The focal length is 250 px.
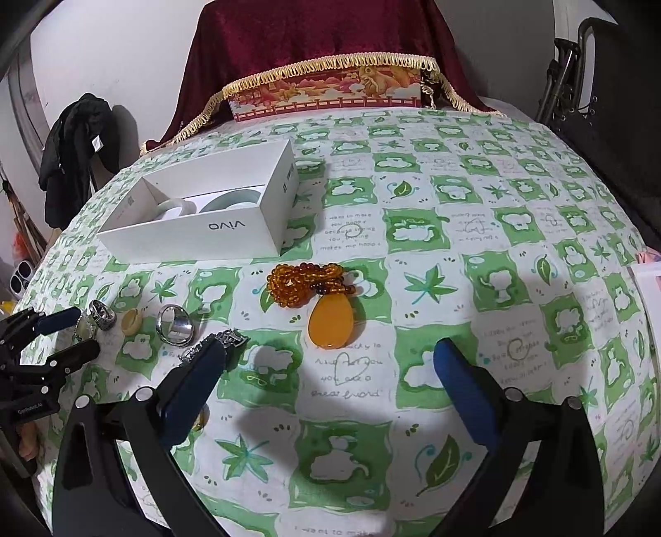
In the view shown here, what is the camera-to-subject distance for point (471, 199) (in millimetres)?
185

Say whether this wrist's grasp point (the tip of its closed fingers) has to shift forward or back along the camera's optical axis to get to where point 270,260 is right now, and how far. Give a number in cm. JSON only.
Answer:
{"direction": "forward", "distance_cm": 4.2}

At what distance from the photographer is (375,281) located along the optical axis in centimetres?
14.7

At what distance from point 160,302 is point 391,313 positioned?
16.2 cm

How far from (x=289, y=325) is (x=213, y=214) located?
0.270ft

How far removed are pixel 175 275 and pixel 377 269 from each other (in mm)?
153

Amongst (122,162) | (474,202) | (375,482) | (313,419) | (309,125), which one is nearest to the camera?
(375,482)

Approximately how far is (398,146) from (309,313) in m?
0.22

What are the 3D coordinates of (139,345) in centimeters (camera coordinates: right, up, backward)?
(-13.3, -5.3, -13.7)

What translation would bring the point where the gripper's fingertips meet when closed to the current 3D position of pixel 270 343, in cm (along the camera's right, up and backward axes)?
(-3.2, -0.4, -0.2)

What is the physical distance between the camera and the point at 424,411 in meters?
0.10

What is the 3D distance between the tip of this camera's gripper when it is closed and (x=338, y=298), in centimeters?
2.2

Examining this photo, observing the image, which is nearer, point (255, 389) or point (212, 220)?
point (255, 389)

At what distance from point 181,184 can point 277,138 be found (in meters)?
0.15

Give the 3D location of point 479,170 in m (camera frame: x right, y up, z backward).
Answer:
(0.156, 0.103, -0.214)

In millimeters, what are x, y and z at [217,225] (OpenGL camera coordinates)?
(-71, 29, -152)

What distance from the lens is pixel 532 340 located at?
10.5cm

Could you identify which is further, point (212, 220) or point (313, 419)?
point (212, 220)

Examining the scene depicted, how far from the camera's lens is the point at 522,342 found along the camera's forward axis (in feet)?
0.35

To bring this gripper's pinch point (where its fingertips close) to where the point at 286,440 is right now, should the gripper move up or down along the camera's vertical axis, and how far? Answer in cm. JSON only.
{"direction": "down", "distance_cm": 4.2}

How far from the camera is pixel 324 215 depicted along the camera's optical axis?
0.19 m

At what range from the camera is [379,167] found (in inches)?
8.88

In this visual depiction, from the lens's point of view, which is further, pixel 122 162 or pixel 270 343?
pixel 122 162

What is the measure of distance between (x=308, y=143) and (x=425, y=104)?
282 mm

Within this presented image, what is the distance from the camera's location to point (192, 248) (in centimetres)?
17.2

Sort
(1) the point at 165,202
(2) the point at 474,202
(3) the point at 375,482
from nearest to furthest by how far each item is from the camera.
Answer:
1. (3) the point at 375,482
2. (2) the point at 474,202
3. (1) the point at 165,202

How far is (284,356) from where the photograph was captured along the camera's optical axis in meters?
0.13
